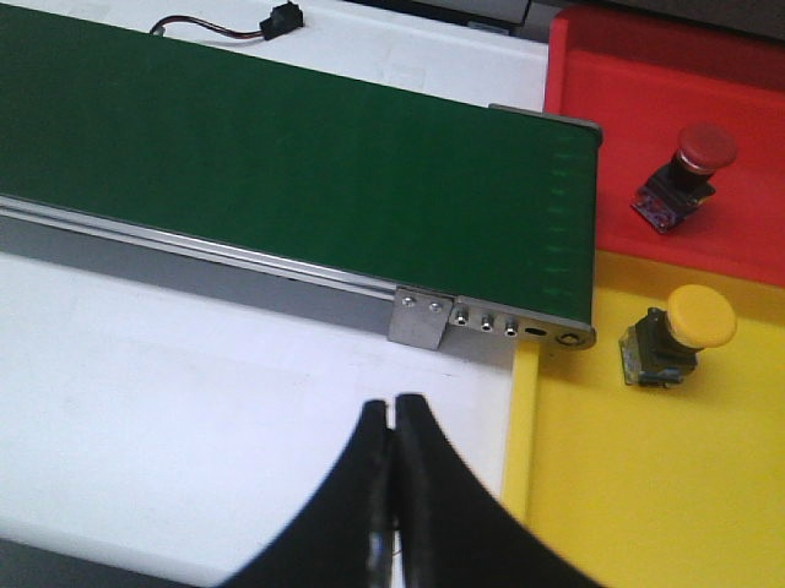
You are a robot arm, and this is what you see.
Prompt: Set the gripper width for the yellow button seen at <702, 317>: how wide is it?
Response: 3.7 cm

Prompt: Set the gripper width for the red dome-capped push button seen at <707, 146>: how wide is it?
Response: 3.6 cm

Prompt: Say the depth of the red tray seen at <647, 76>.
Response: 54.0 cm

